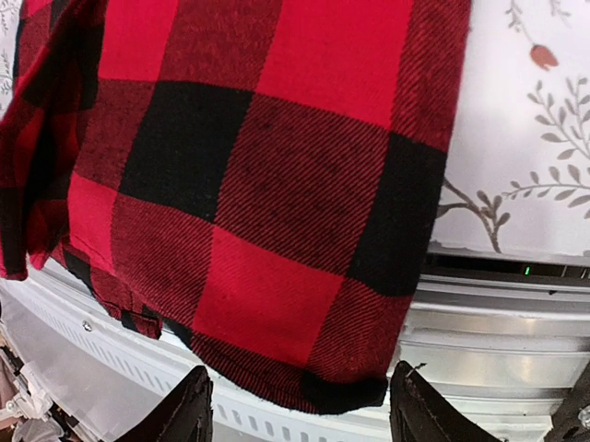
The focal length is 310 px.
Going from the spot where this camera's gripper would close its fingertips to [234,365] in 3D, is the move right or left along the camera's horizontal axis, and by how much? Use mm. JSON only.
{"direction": "left", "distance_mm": 20}

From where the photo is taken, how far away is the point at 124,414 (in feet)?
0.881

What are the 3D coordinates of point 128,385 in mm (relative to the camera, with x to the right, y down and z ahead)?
(-146, 145, 220)

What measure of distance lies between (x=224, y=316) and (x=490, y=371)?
102 millimetres

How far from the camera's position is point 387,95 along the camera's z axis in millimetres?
66

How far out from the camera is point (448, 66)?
0.060 m

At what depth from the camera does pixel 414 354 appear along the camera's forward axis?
107 mm

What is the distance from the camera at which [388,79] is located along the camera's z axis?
0.064 meters

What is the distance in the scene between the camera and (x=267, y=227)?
78mm

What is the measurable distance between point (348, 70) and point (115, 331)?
0.214 meters

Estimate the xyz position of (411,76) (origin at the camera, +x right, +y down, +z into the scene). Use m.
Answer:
(0.025, -0.032, 0.062)

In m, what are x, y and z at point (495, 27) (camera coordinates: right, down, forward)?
(0.054, -0.052, 0.062)

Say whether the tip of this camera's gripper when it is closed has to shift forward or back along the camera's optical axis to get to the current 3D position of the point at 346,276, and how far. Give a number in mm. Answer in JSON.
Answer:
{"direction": "back", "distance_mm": 18}

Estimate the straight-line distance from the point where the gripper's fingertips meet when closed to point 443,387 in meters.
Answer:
0.063

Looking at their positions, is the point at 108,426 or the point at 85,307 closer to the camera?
the point at 85,307

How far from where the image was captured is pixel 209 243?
0.083 metres

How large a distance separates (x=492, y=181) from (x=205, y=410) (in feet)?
0.363

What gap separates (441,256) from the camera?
92mm

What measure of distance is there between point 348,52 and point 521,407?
0.153 m

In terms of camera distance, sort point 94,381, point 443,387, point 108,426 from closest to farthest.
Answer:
point 443,387, point 94,381, point 108,426

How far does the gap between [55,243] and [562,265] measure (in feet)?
0.697

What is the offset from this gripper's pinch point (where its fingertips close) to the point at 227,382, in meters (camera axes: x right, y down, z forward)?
(-0.039, 0.037, 0.060)

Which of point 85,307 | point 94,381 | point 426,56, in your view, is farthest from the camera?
point 94,381

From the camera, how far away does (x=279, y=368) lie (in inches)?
3.37

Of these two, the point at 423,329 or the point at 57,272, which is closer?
the point at 423,329

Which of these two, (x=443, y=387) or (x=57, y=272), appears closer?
(x=443, y=387)

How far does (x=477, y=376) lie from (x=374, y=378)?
53mm
